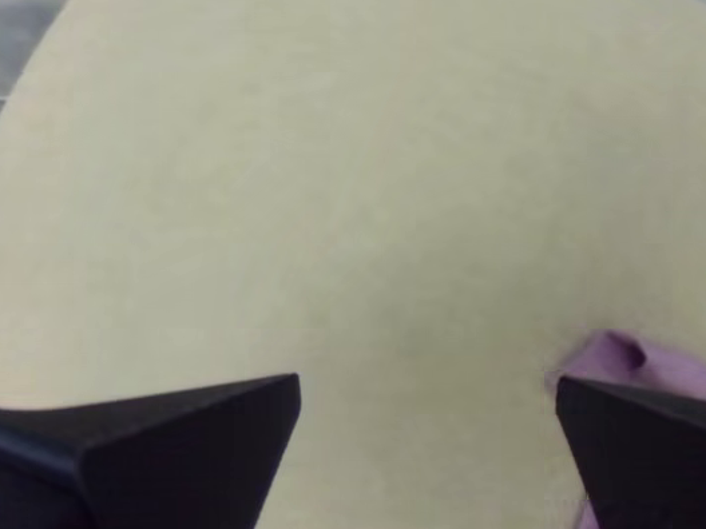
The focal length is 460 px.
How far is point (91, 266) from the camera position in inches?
8.13

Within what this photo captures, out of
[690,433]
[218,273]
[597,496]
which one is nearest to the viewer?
[690,433]

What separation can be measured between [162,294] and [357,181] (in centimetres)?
10.5

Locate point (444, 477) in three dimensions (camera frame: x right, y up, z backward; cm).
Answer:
(3.7, -9.1, -17.9)

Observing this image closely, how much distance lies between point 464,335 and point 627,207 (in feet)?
0.353

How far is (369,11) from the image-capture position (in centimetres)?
23.0

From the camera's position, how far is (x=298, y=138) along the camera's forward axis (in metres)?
0.214

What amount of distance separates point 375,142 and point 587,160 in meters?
0.107

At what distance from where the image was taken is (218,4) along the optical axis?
237 mm

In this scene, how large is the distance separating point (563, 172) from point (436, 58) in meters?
0.089

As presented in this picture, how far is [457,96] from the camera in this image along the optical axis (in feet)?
0.708

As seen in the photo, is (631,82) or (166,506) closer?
(166,506)

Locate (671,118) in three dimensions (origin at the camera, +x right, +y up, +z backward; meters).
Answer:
(0.181, 0.087, -0.210)

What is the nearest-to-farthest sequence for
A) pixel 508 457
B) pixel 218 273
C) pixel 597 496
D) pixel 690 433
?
1. pixel 690 433
2. pixel 597 496
3. pixel 508 457
4. pixel 218 273

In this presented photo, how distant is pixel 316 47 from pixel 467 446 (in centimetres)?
20.9

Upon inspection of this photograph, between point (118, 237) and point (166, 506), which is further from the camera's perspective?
point (118, 237)

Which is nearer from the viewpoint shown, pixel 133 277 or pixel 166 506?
pixel 166 506

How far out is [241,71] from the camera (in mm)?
225

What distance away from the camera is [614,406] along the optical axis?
0.075 meters

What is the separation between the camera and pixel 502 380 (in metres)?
0.186

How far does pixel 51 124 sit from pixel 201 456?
25.2 cm

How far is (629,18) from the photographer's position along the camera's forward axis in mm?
227

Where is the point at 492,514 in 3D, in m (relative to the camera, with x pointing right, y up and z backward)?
(0.057, -0.110, -0.174)
